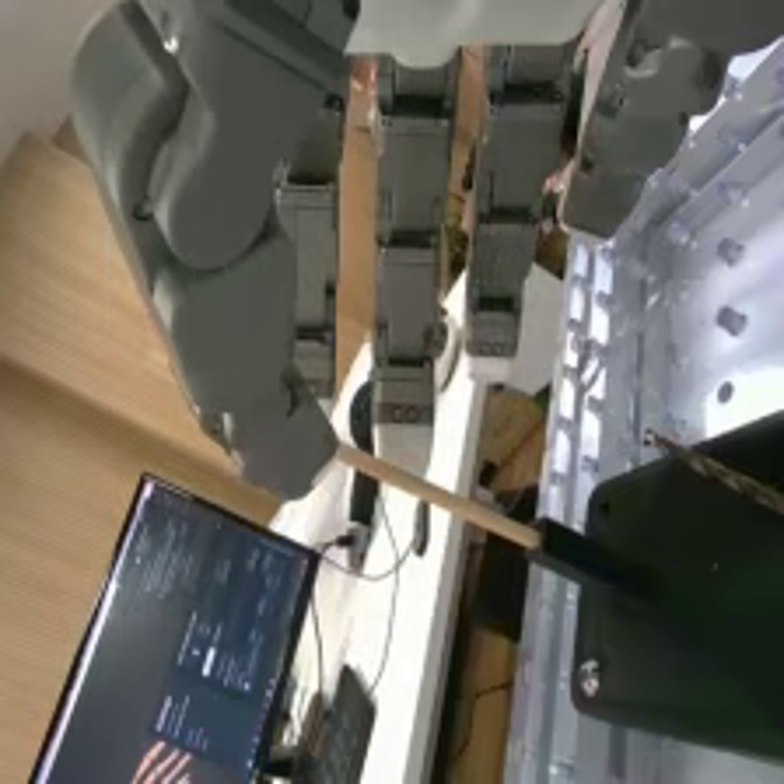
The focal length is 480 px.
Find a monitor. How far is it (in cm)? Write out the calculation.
Position in the image: (180, 666)
Endpoints: (90, 628), (280, 699)
Apparent size = √((280 − 90)² + (699 − 628)²) = 203 px
Actual size ≈ 31.8 cm
Distance = focal length × actual size ÷ apparent size = 480 × 31.8 ÷ 203 = 75.2 cm
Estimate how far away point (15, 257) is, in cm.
229.6
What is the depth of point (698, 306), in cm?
20.1
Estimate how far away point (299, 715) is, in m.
0.970
